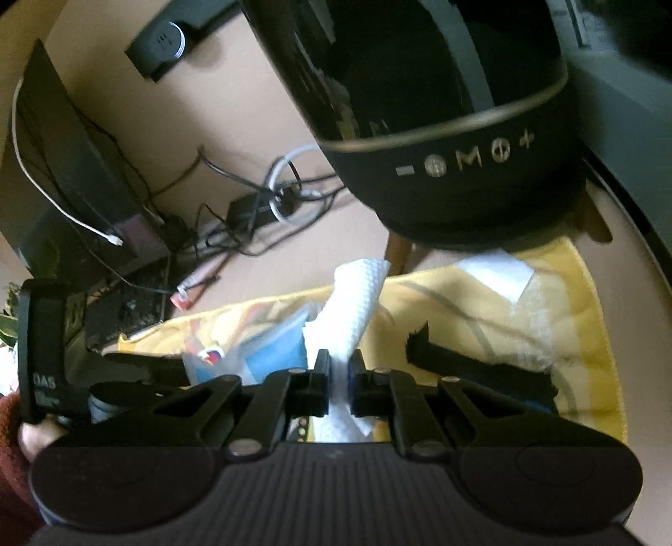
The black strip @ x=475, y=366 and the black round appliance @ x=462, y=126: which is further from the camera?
The black strip.

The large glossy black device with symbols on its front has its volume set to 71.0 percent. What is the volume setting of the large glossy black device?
71.0 percent

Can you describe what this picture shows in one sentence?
A black gripper holds a piece of white textured material over a cluttered desk with a yellow cloth, tangled cables and a large glossy black rounded device.

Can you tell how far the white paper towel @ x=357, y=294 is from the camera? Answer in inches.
6.0 in.

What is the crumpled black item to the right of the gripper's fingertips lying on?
It is lying on the yellow cloth.

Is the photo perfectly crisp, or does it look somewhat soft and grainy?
It looks somewhat soft and grainy.

